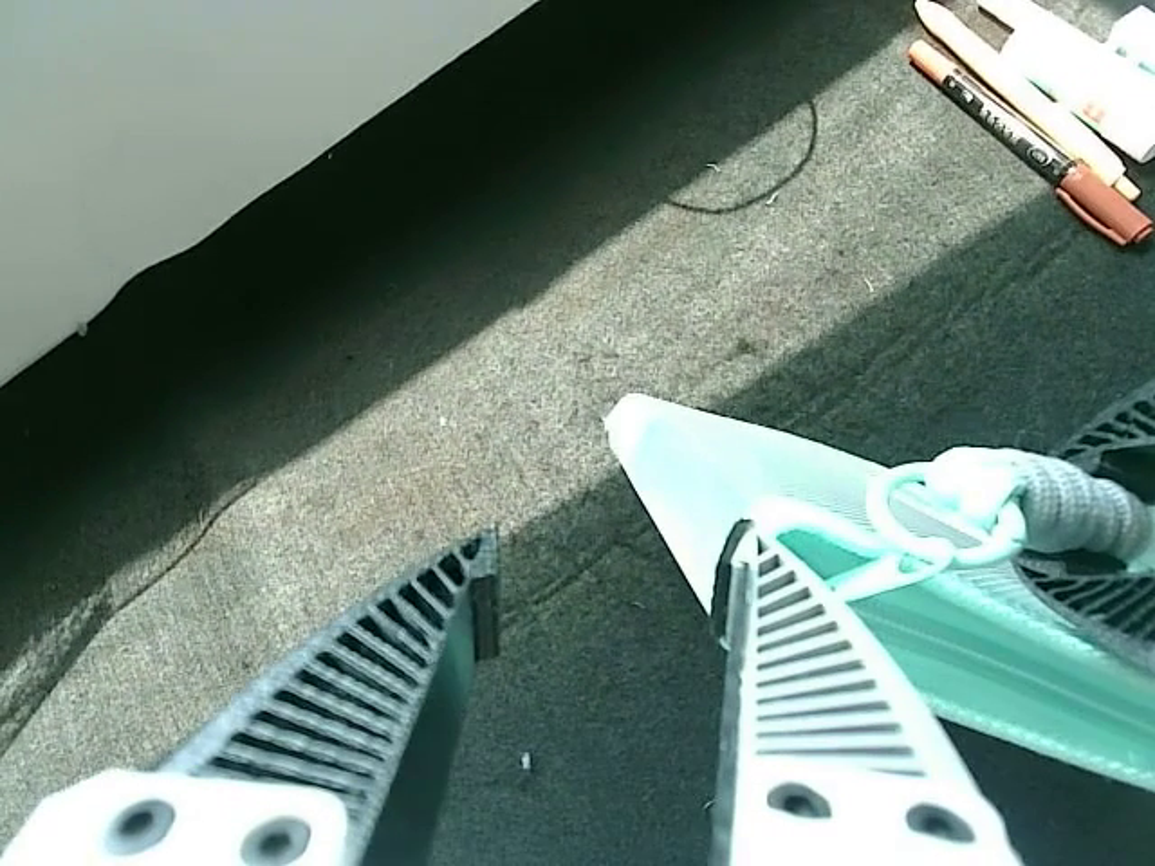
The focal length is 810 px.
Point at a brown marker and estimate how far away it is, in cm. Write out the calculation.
Pixel: (1080, 190)
Endpoints: (909, 48), (1141, 240)
Apparent size = √((1141 - 909)² + (240 - 48)²) = 301 px
True size ≈ 15.3 cm
Depth = focal length × true size / apparent size = 810 × 15.3 / 301 = 41.2 cm
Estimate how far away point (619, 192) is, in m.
0.460
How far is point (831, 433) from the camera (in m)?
0.387
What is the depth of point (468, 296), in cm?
46.7
